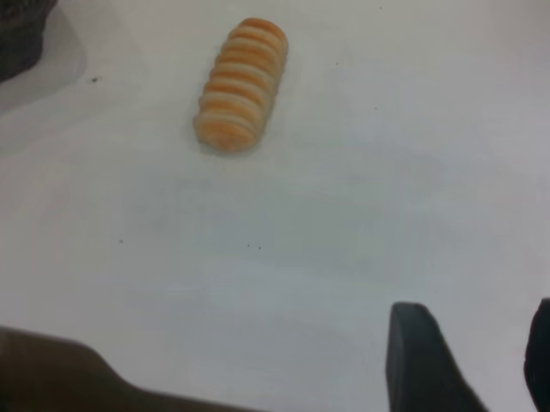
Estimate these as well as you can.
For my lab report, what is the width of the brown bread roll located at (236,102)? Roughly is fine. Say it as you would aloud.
Six centimetres
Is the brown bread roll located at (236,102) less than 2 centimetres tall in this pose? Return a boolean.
False
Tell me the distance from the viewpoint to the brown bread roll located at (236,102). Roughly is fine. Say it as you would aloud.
Forty-five centimetres
